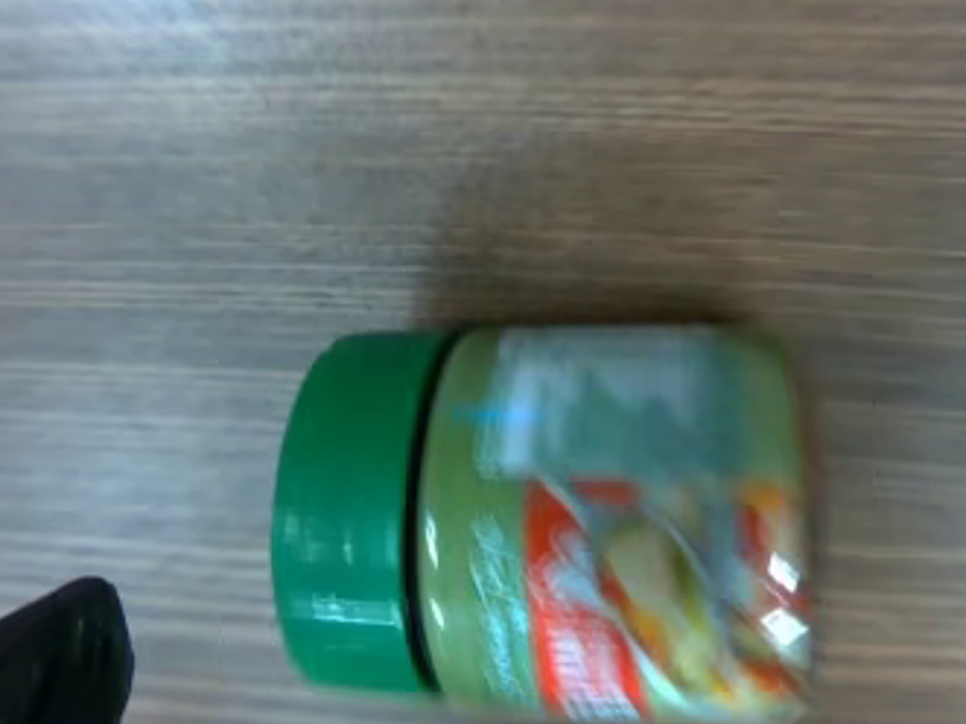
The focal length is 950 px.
how far from the toppled jar seen at [547, 524] are the gripper tips right now
=> I'd put it at 0.050 m.
